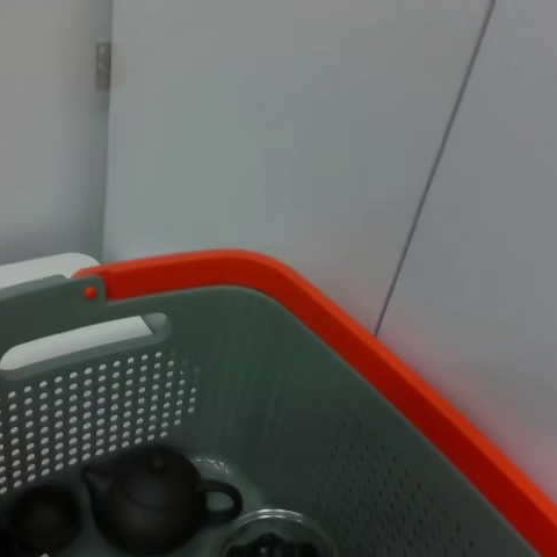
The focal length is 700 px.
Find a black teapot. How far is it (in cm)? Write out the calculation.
Position in the image: (147, 493)
Endpoints: (97, 522), (203, 478)
Size in pixels = sqrt((203 - 97)^2 + (522 - 478)^2) = 115 px
Physical size ≈ 7.7 cm
Depth = focal length * physical size / size in pixels = 700 * 7.7 / 115 = 46.9 cm
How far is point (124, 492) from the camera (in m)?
0.476
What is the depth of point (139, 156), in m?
0.669
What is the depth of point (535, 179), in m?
0.331
